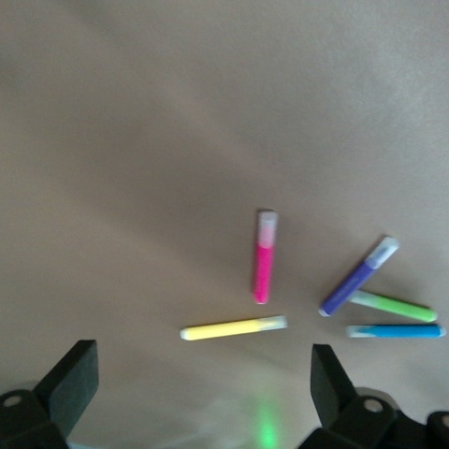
Homework: in the wrist camera image, how far above or below the gripper axis is the pink marker located at [267, 219] in centimetres? up by 6 centimetres
Would moving the gripper 40 centimetres in its pointing direction leave it still before the pink marker located at [267, 219]? nope
What's the left-right separation from the fingertips to the pink marker located at [267, 219] in centimetres? right by 5 centimetres
Please estimate how far the blue marker located at [383, 331] lies ahead of the gripper tips along its pointing axis. Use centimetres. 31 centimetres
Should the jaws be shifted right to match up with the blue marker located at [383, 331]? yep
